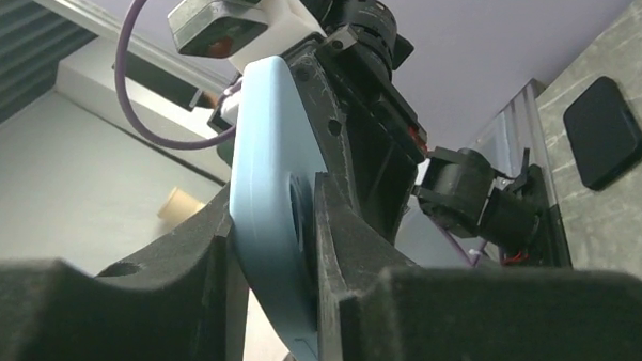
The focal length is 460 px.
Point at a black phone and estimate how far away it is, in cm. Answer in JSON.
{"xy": [607, 139], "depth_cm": 50.0}
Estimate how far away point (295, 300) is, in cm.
10.2
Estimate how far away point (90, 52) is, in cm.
363.3
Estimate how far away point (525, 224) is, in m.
0.53
